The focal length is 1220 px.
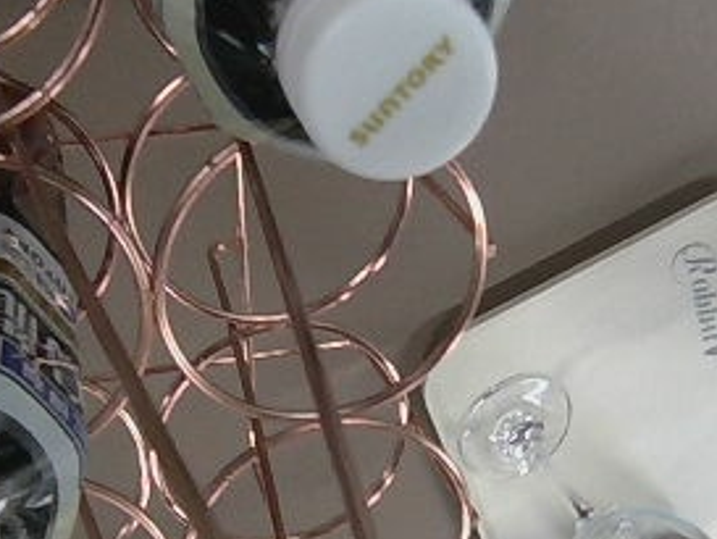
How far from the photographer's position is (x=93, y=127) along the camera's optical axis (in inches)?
20.70

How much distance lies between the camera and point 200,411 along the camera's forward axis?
0.616 meters

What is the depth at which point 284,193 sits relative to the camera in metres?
0.574

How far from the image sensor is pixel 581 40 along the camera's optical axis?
0.594 metres

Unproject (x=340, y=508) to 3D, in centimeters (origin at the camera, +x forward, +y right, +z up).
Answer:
(68.1, -1.0, -13.5)

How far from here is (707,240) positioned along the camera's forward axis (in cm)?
68.4

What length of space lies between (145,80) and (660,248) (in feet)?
0.993

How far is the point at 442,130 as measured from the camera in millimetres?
244

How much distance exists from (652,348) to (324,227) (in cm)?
23.1

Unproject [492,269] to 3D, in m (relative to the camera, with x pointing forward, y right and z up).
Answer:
(0.641, 0.070, 0.000)

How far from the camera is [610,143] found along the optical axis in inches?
24.73

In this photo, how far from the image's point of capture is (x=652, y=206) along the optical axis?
0.664 metres

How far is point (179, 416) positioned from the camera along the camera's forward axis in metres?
0.612

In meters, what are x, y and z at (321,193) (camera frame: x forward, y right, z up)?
(0.579, -0.017, 0.036)
